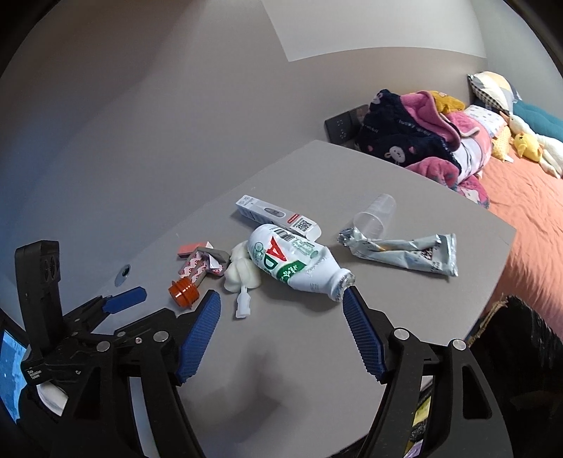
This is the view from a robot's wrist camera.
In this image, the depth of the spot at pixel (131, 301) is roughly 20 cm.
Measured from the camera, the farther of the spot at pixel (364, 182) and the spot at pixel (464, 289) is the spot at pixel (364, 182).
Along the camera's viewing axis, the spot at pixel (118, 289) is 38 cm out.
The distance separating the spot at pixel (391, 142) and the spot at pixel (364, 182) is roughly 21 cm.
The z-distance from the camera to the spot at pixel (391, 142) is 43 cm.
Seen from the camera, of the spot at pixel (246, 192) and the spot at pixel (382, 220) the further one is the spot at pixel (246, 192).
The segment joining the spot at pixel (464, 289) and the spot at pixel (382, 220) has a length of 13 cm.
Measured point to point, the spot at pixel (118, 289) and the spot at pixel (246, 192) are 37 cm apart.
